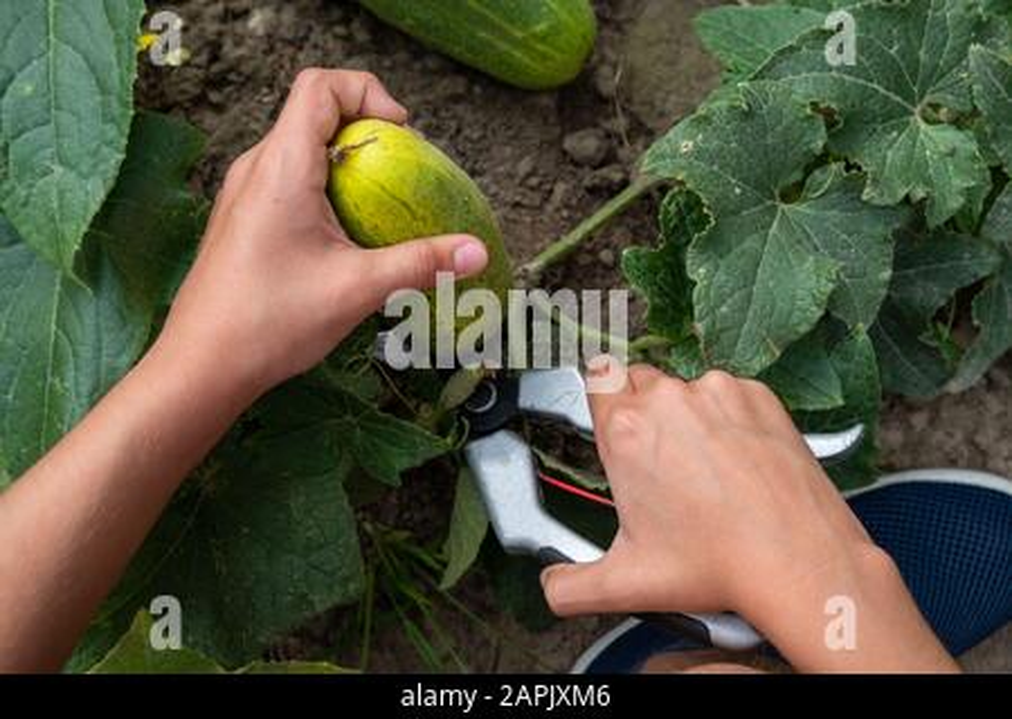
**Question:** The shears handle located at (558,540) length?
**Answer:** 0.142m

**Question:** Straight-line distance, the green cucumber located at (410,196) to the large green leaf located at (246,547)?
**Answer:** 0.174m

**Question:** How long would a straight line from the shears handle located at (558,540) to the pruning shears located at (522,484) be?
**Answer:** 0.033m

**Question:** Give an estimate of the overall length of the large green leaf located at (246,547).
**Answer:** 0.146m

